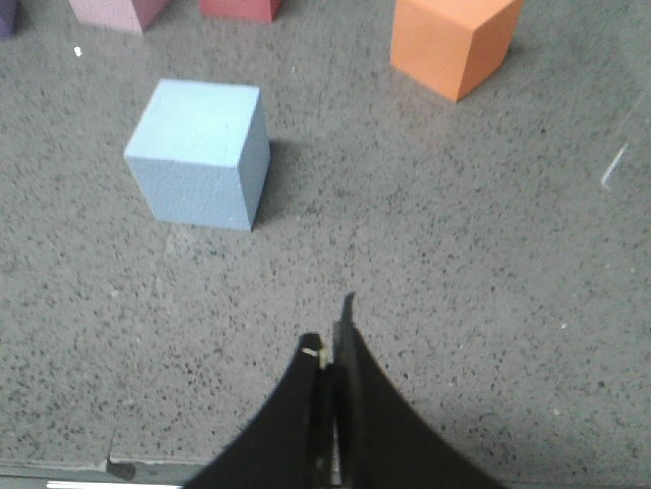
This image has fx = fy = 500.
Query: Determine whether point 59,316 or point 547,473 is closer to the camera. Tell me briefly.
Result: Point 547,473.
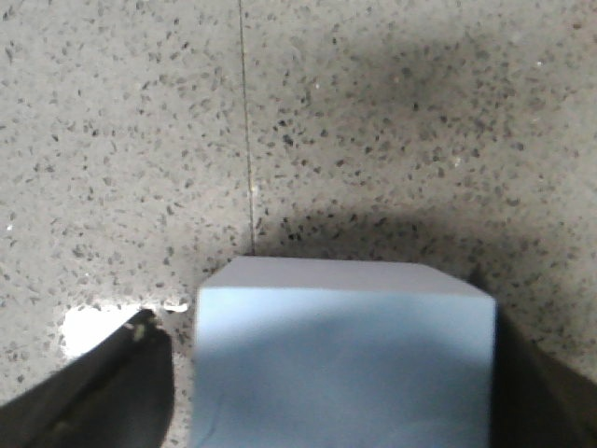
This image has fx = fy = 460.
Query: Determine whether point 78,29 or point 170,368 is closer to the camera. Tell me briefly.
Result: Point 170,368.
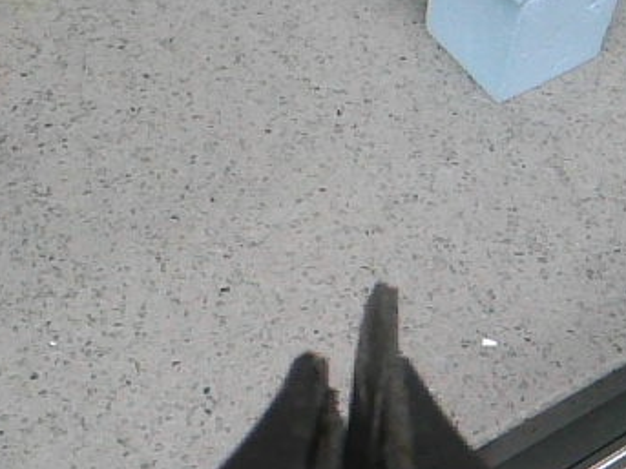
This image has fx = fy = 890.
Query: Determine whether point 196,37 or point 106,234 is closer to the camera. Tell me briefly.
Result: Point 106,234.
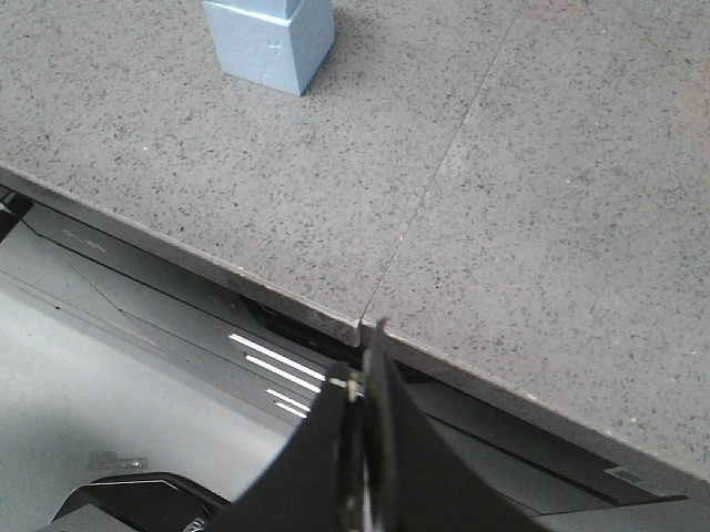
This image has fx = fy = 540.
Query: Determine whether point 507,374 or point 193,259 is closer to the camera. Tell me briefly.
Result: Point 507,374.
